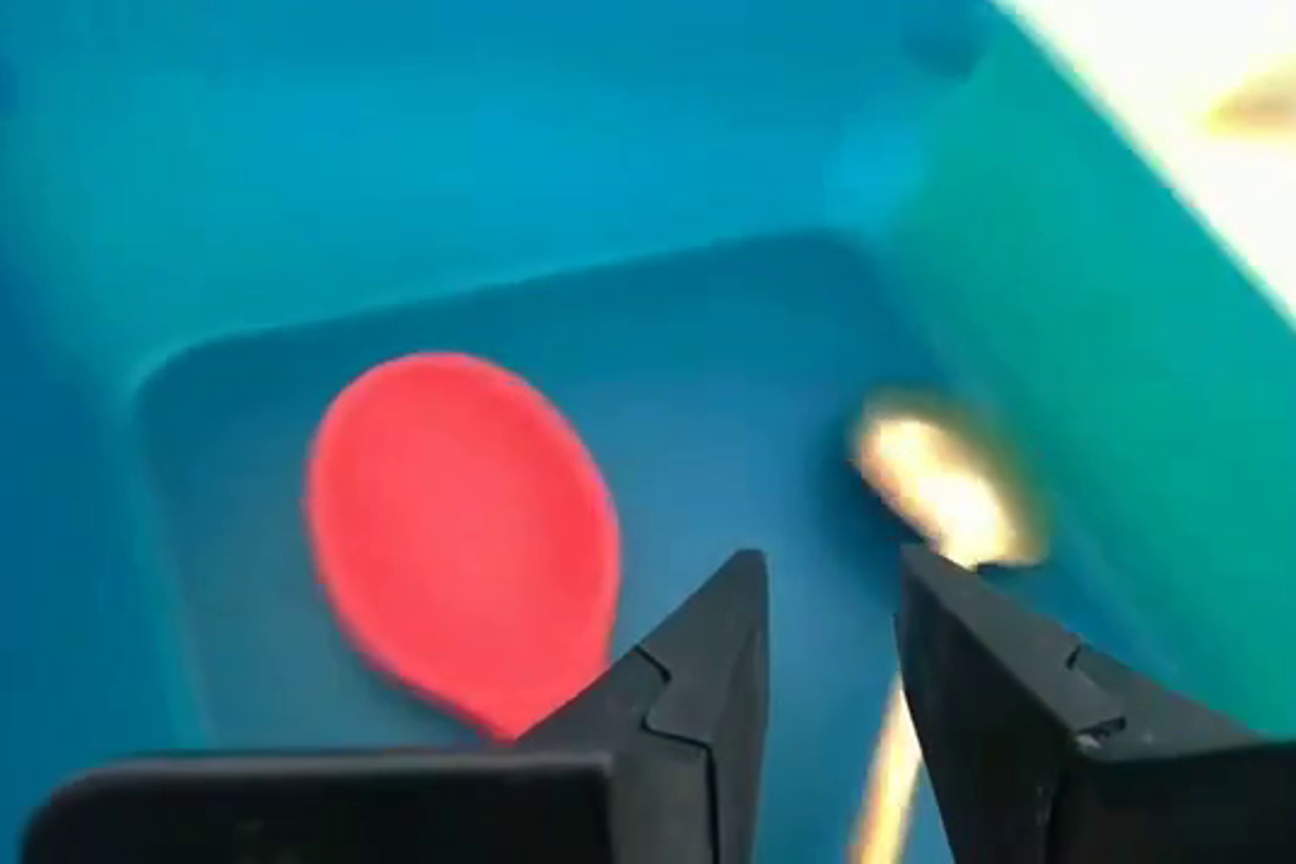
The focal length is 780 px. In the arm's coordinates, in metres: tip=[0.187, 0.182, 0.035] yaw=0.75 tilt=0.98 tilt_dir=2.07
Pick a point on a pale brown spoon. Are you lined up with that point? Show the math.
Pale brown spoon: pixel (944, 486)
Where the gripper would land if it went straight down: (722, 668)
Offset right in the image ≈ 0.039 m
Offset up in the image ≈ 0.035 m
Image right, in the arm's axes = (cos(yaw), sin(yaw)) = (cos(0.75), sin(0.75)) = (0.732, 0.682)
Image up, in the arm's axes = (-sin(yaw), cos(yaw)) = (-0.682, 0.732)
Move = offset right * image right + offset up * image up = 0.039 * (0.732, 0.682) + 0.035 * (-0.682, 0.732) = (0.005, 0.052) m
New position = tip + move = (0.187, 0.182) + (0.005, 0.052) = (0.192, 0.234) m
Distance to move = sqrt(0.005^2 + 0.052^2) = 0.052 m
Lined up (within 0.02 m)? 0.052 >= 0.02, so no
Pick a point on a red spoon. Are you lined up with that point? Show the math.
Red spoon: pixel (464, 563)
Where the gripper would land if it went straight down: (722, 668)
Offset right in the image ≈ -0.049 m
Offset up in the image ≈ 0.011 m
Image right, in the arm's axes = (cos(yaw), sin(yaw)) = (cos(0.75), sin(0.75)) = (0.732, 0.682)
Image up, in the arm's axes = (-sin(yaw), cos(yaw)) = (-0.682, 0.732)
Move = offset right * image right + offset up * image up = -0.049 * (0.732, 0.682) + 0.011 * (-0.682, 0.732) = (-0.043, -0.025) m
New position = tip + move = (0.187, 0.182) + (-0.043, -0.025) = (0.144, 0.157) m
Distance to move = sqrt((-0.043)^2 + (-0.025)^2) = 0.050 m
Lined up (within 0.02 m)? 0.050 >= 0.02, so no
